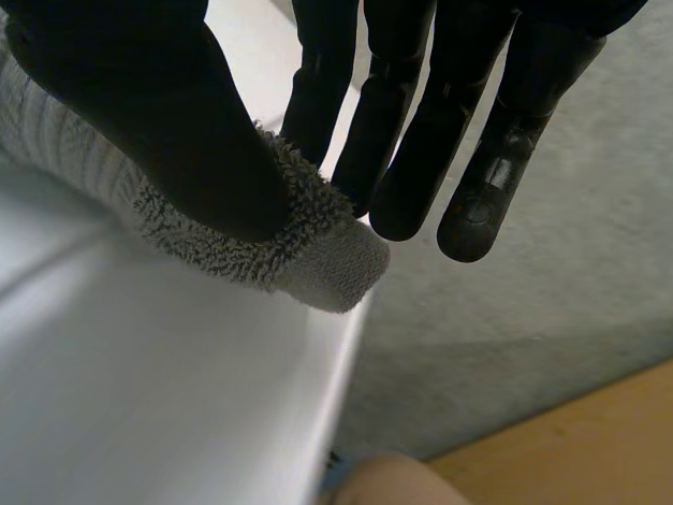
**Question:** Estimate, in the real 3D scene, the distance from pixel [659, 452] to pixel [631, 27].
**Answer:** ~535 millimeters.

**Question:** Estimate the distance from the camera to pixel [601, 66].
**Answer:** ~529 millimeters.

**Question:** How far does the camera sit from pixel [487, 418]?
**Answer:** ~798 millimeters.

**Question:** hey which is further back, pixel [631, 27] or pixel [670, 321]
**Answer:** Pixel [670, 321].

**Question:** Tell me the distance from the viewpoint to pixel [659, 452].
**Answer:** ~547 millimeters.

**Question:** How far into the scene is pixel [647, 257], counting from the camera?
**Answer:** ~592 millimeters.

